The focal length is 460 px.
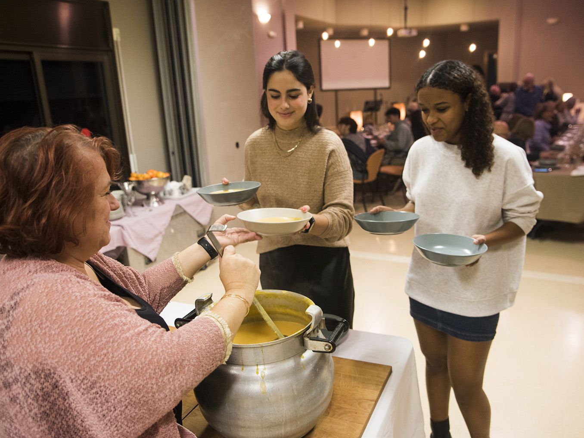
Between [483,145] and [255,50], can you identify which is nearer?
[483,145]

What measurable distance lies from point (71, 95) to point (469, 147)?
11.1 ft

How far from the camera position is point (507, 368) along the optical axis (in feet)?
7.65

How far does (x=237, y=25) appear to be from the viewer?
3.51 metres

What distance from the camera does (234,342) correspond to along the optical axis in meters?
1.00

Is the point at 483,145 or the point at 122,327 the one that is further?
the point at 483,145

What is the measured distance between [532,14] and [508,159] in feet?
25.1

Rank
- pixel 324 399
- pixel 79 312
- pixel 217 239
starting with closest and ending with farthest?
pixel 79 312 < pixel 324 399 < pixel 217 239

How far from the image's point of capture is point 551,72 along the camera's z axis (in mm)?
7454

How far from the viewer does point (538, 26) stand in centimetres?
745

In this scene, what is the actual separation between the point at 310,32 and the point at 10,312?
275 inches

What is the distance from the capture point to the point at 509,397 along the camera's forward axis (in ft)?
6.92

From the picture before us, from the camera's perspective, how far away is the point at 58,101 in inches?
142

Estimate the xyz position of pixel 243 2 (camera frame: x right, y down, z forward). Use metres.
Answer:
(-0.36, -1.63, 3.46)

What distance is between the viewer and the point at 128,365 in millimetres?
624

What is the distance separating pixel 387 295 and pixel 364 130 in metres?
4.46

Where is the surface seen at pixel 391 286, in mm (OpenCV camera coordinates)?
(754, 508, 3435)

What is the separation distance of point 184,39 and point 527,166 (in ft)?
11.1

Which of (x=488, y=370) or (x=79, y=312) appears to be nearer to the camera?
(x=79, y=312)

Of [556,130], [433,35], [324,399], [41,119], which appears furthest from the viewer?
[433,35]

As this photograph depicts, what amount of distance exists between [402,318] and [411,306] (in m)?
1.42

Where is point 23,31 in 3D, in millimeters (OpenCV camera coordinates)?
(-1858, -1295, 3209)

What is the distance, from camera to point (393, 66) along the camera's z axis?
915cm
